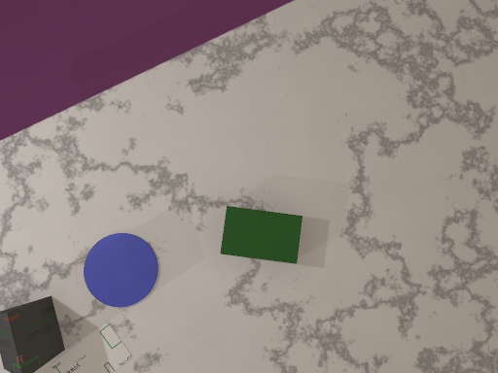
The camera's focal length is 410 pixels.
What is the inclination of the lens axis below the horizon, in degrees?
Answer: 84°.
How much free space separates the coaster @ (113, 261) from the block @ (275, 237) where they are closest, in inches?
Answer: 3.2 inches.
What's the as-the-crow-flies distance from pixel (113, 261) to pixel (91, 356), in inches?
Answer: 4.7 inches.
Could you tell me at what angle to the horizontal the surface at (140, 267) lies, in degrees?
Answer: 0°.
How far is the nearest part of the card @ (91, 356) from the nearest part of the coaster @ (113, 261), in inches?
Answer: 0.9 inches.
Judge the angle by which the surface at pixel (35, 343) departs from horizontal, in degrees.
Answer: 90°.
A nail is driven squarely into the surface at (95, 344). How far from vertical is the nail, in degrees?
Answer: 0°.
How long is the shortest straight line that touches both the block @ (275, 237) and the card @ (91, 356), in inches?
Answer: 6.5 inches.
